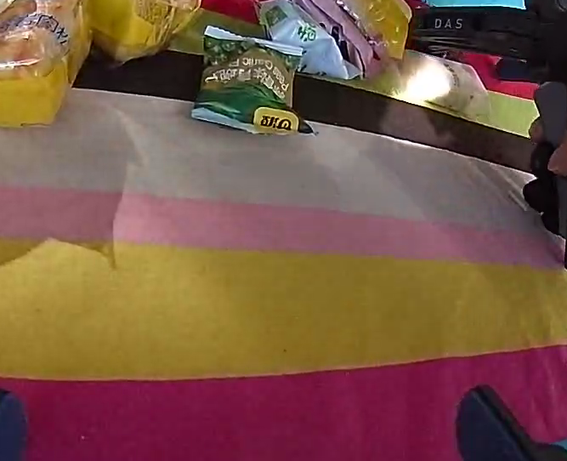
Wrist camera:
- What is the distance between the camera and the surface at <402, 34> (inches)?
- The surface at <402, 34> sits about 12in away.
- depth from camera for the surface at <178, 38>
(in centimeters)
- Close to 24cm.
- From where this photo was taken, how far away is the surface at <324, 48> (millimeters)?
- About 263mm from the camera.
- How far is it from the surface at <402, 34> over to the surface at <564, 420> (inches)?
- ~10in
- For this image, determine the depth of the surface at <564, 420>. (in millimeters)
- Approximately 181mm.
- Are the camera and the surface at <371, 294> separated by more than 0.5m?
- no
